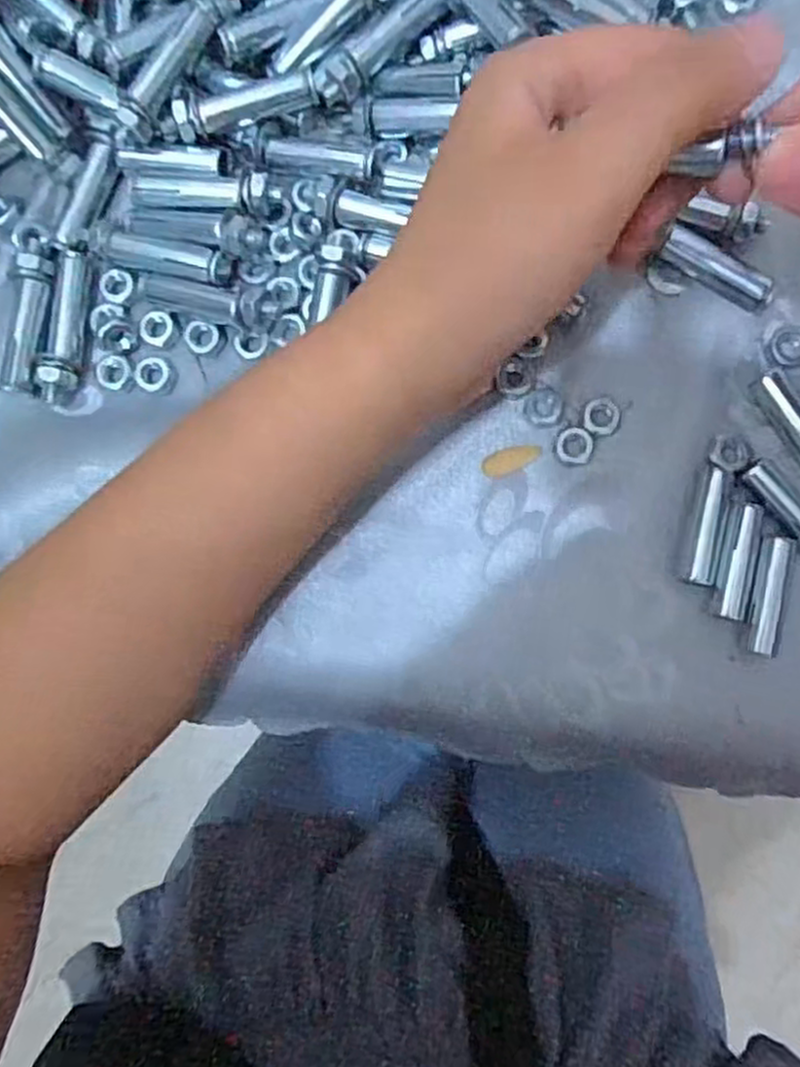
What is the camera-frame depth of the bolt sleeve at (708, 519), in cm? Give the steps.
Edges: (717, 466), (697, 586)
Actual span across the view: about 4.1 cm
Span in pixels = sqrt((717 - 697)^2 + (586 - 466)^2) = 122 px
Focal length: about 750 px
Distance = focal length * actual span / span in pixels = 750 * 4.1 / 122 = 25.2 cm
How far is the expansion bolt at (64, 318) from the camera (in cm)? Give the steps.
Edges: (83, 252), (53, 405)
Actual span across the view: about 5.6 cm
Span in pixels = sqrt((83 - 53)^2 + (405 - 252)^2) = 156 px
Distance = focal length * actual span / span in pixels = 750 * 5.6 / 156 = 26.9 cm
